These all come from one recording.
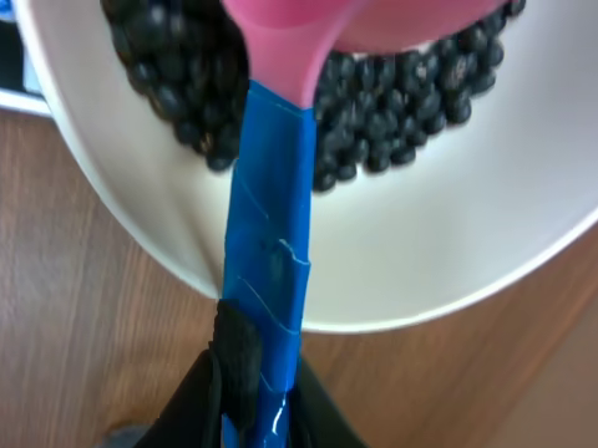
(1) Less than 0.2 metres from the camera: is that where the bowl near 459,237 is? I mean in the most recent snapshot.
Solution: yes
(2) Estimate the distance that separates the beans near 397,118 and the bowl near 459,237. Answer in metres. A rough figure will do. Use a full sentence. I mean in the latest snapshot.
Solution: distance from the beans near 397,118 to the bowl near 459,237 is roughly 0.05 metres
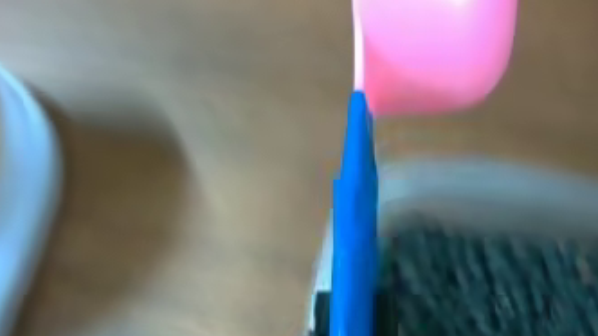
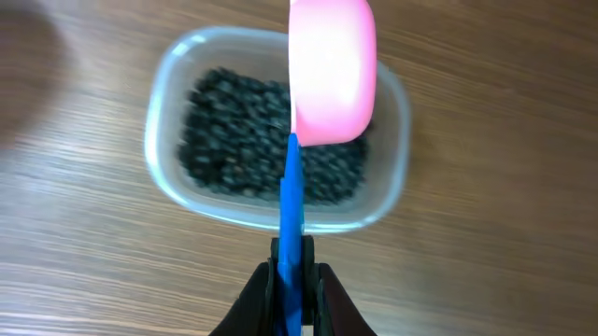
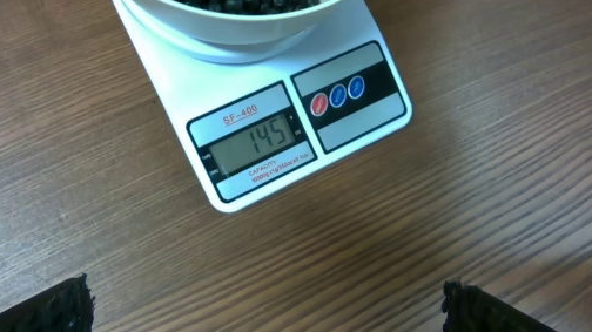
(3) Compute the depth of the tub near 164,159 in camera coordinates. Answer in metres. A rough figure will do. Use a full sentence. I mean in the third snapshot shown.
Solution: The depth at the tub near 164,159 is 0.18 metres.
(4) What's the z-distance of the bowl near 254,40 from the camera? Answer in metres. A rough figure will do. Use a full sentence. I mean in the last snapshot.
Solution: In camera coordinates, the bowl near 254,40 has a depth of 0.19 metres.
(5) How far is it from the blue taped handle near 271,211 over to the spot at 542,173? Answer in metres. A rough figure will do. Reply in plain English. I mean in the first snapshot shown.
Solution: Straight-line distance, the blue taped handle near 271,211 to the spot at 542,173: 0.11 metres.
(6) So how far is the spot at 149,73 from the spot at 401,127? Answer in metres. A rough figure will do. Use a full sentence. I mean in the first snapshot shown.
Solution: A string stretched from the spot at 149,73 to the spot at 401,127 would measure 0.09 metres.
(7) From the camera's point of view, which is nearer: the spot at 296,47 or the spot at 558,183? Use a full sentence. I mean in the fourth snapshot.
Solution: Of the spot at 296,47 and the spot at 558,183, nearest the camera position is the spot at 296,47.
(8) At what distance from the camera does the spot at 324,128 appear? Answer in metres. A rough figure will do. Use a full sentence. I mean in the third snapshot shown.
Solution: The depth of the spot at 324,128 is 0.13 metres.
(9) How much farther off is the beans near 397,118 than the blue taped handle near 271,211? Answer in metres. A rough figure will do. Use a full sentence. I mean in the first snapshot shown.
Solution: The depth of the beans near 397,118 exceeds that of the blue taped handle near 271,211 by 0.08 metres.
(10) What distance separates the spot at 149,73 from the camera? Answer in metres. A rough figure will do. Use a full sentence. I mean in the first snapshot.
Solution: The spot at 149,73 lies at roughly 0.10 metres from the camera.
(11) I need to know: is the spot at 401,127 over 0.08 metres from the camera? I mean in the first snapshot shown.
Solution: yes
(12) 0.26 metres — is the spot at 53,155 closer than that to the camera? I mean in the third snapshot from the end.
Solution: no
